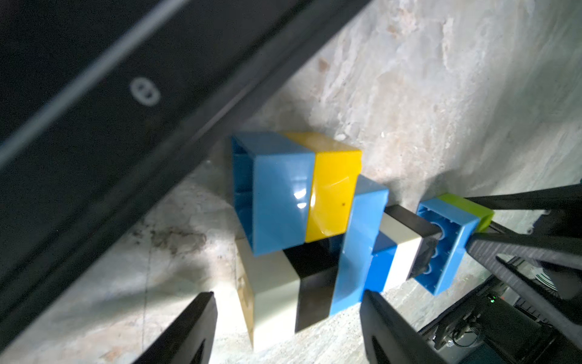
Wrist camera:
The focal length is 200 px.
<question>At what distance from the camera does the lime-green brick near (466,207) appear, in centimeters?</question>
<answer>It's roughly 16 cm from the lens.</answer>
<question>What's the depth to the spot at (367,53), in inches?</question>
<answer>Roughly 4 in.</answer>
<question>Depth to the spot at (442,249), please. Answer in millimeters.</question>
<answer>I'd estimate 150 mm.</answer>
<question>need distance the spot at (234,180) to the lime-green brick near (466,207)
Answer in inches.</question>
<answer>Best guess: 7 in.</answer>
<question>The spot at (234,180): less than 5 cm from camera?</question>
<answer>no</answer>
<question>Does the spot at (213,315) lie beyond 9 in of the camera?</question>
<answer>no</answer>
